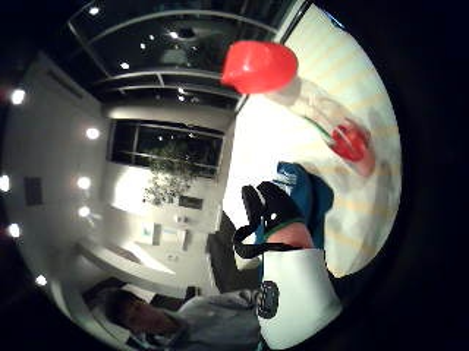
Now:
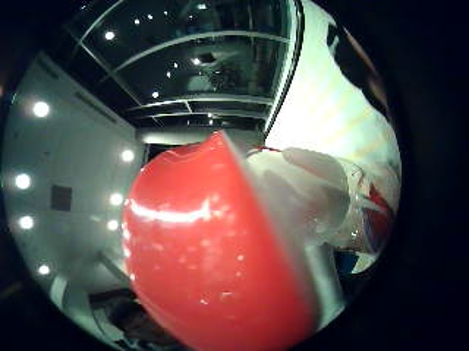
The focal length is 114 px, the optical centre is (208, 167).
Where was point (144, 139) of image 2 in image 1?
[110, 115]
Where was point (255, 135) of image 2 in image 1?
[227, 114]
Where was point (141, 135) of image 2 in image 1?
[107, 110]
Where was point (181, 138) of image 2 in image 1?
[149, 113]
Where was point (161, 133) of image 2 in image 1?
[129, 108]
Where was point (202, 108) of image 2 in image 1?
[175, 82]
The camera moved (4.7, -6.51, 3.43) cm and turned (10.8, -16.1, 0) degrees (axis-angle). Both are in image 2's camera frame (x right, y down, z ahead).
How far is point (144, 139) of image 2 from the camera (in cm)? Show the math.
In image 1: (110, 115)
Lens distortion: too large to triangulate
Estimated depth ~ 297.1 cm
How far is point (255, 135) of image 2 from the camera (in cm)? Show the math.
In image 1: (227, 114)
Lens distortion: small
Corrected for the turn = (227, 114) rotated by (-10.8, 16.1, 0) degrees = (260, 135)
Shift in x = 260 - 255 = 5 px, too small to triangulate
Estimated depth ~ 254.8 cm
